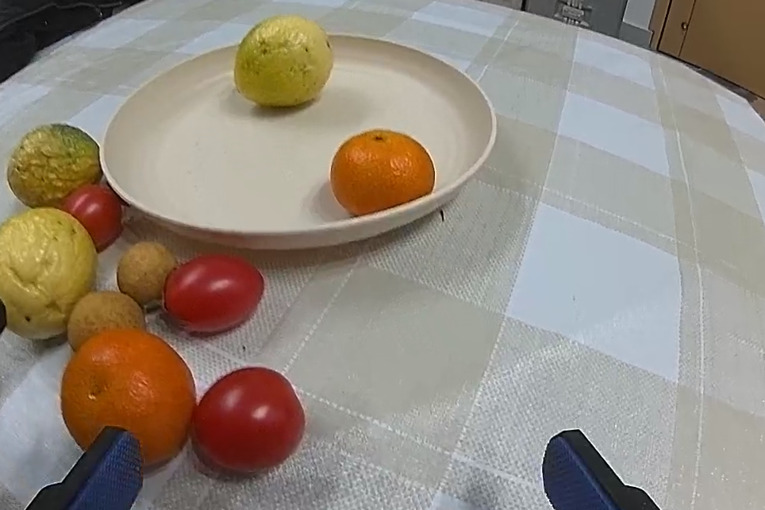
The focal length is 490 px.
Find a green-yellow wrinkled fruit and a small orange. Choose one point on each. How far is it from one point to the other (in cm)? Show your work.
Green-yellow wrinkled fruit: pixel (53, 164), depth ≈ 20.3 cm
Small orange: pixel (382, 171), depth ≈ 19.4 cm
Difference in the image plane ≈ 16.0 cm
Depth difference = 20.3 − 19.4 = 0.9 cm
Total distance = √(difference in the image plane² + depth difference²) = √(16.0² + 0.9²) = 16.0 cm
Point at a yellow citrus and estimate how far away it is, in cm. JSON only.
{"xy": [282, 60], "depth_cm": 25.8}
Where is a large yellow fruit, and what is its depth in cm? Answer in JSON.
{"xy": [39, 272], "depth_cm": 15.3}
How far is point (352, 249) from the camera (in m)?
0.214
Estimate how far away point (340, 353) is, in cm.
18.0
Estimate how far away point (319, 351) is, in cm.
18.0
